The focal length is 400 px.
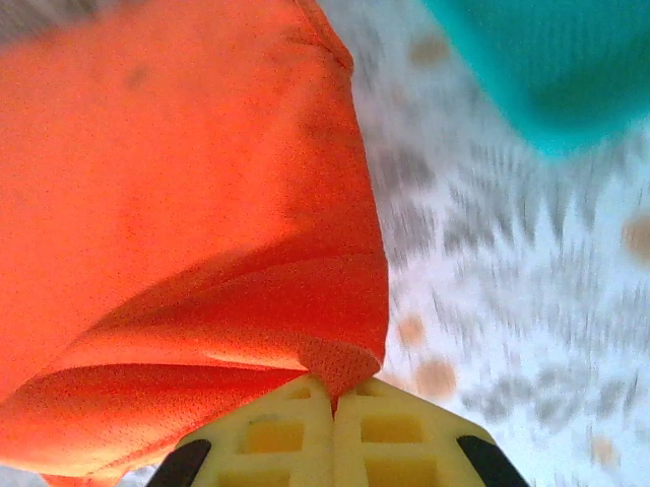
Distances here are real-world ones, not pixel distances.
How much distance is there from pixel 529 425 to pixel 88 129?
423mm

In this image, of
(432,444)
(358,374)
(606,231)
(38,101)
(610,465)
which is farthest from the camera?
(38,101)

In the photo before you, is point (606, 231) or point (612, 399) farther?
point (606, 231)

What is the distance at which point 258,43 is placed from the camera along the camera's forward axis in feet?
1.001

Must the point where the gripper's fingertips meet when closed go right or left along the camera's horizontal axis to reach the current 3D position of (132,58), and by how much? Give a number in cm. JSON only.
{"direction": "left", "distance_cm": 17.7}

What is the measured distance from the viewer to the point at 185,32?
0.335 meters

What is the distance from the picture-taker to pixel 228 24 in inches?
12.55

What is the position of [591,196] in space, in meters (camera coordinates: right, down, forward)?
(0.188, -0.033, 0.280)

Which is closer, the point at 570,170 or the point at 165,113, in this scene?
the point at 570,170

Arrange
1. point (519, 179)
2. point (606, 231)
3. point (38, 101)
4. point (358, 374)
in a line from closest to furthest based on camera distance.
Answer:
point (358, 374)
point (606, 231)
point (519, 179)
point (38, 101)

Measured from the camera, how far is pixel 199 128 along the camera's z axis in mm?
314

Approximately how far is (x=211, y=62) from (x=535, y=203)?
0.906 ft

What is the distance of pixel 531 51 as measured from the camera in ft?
1.053

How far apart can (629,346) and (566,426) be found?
0.065 m

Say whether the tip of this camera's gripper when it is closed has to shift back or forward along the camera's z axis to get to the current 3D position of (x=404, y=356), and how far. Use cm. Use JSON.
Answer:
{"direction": "forward", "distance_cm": 20.2}

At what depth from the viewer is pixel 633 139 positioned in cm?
28.0

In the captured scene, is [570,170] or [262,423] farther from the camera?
[570,170]

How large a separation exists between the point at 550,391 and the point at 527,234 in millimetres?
108

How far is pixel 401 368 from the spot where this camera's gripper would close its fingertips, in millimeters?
215

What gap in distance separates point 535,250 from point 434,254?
72mm

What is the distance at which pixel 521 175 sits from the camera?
301 mm

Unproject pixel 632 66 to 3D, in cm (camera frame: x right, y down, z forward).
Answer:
(22.4, -13.0, 28.9)

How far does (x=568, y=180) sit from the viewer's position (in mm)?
288

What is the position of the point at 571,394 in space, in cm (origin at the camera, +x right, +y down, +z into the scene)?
(15.7, 9.7, 25.3)

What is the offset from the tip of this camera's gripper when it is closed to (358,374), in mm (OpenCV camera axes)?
(5, -7, -7)

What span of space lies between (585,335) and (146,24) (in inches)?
17.02

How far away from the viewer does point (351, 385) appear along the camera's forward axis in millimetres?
82
